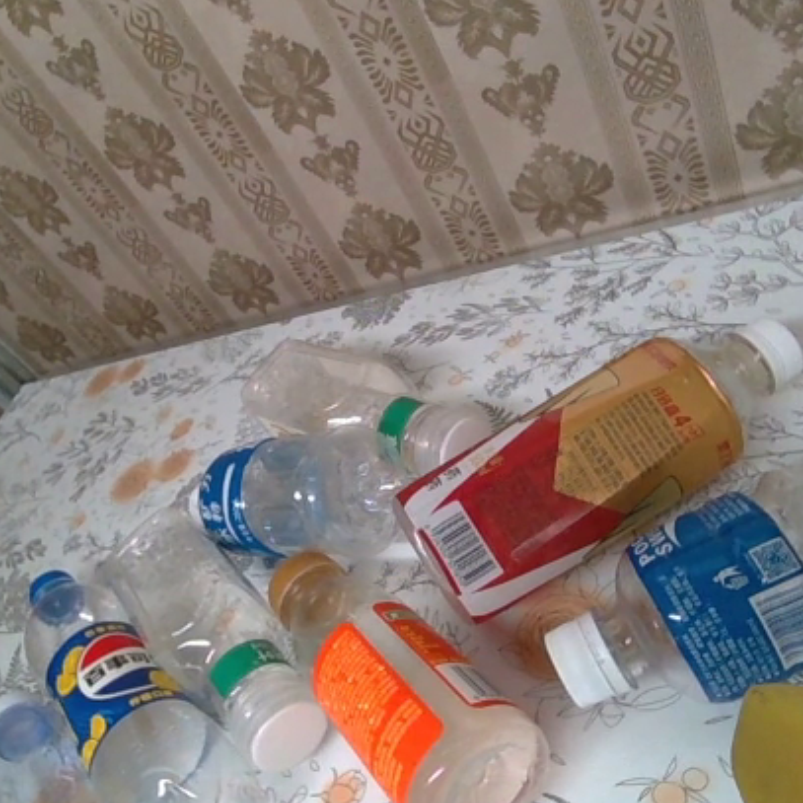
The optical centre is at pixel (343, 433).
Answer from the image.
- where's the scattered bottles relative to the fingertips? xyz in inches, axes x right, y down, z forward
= [0.2, 1.6, 9.2]
